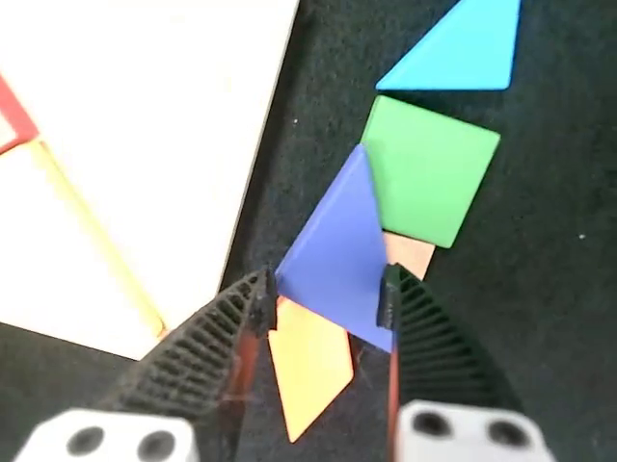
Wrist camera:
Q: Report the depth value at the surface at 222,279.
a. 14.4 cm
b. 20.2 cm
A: a
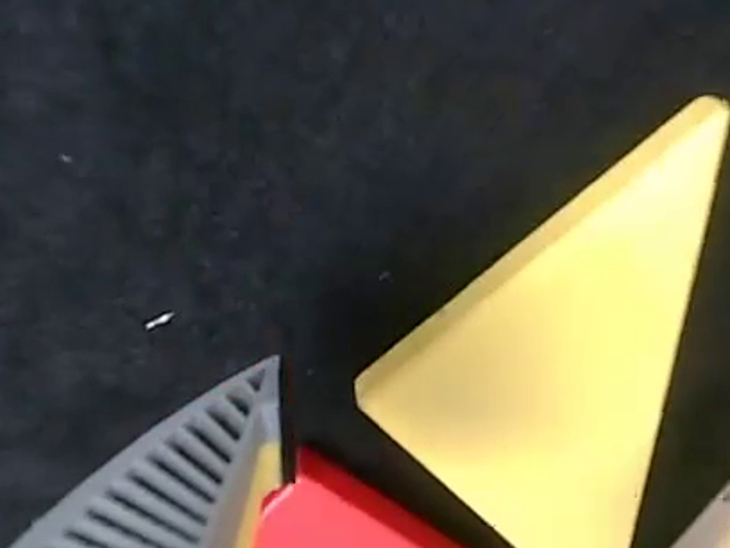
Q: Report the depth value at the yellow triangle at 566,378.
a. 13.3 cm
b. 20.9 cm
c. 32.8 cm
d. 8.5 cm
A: a
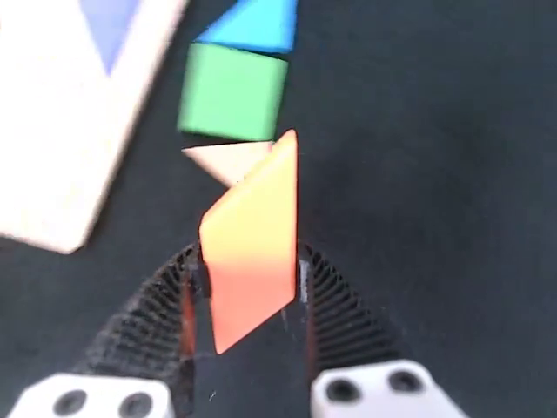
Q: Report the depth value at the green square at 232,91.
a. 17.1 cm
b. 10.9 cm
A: a
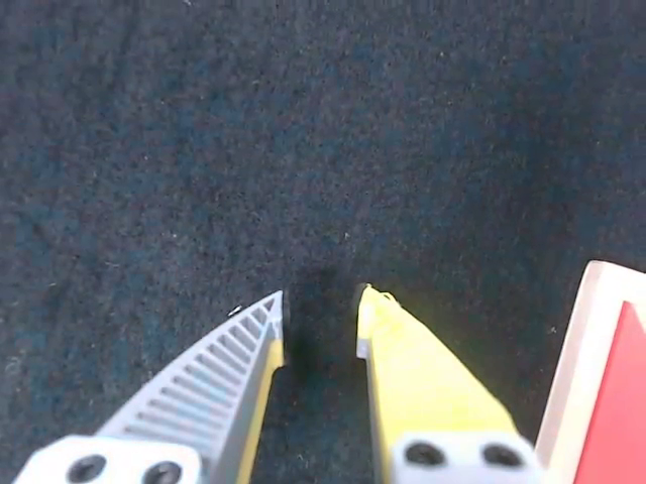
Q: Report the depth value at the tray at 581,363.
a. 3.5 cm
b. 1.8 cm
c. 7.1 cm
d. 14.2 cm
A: d
